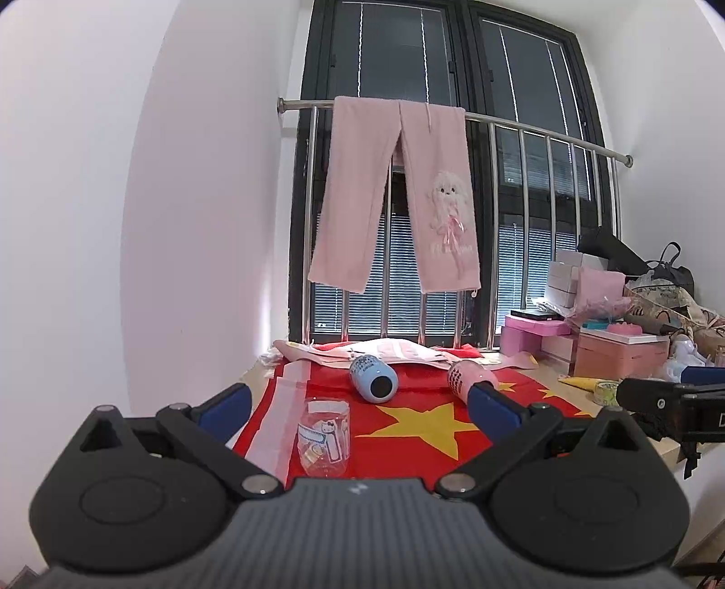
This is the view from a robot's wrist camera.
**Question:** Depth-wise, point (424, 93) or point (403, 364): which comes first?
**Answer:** Point (403, 364)

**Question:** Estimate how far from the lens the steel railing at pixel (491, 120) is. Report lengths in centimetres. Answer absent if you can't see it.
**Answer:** Approx. 106.7 centimetres

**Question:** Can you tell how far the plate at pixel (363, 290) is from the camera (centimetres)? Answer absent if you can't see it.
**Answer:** absent

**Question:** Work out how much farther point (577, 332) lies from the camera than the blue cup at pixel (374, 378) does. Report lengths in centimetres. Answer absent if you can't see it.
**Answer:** Approx. 22.6 centimetres

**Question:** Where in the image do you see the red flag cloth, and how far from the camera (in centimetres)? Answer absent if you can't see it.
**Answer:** (417, 435), 50.0 centimetres

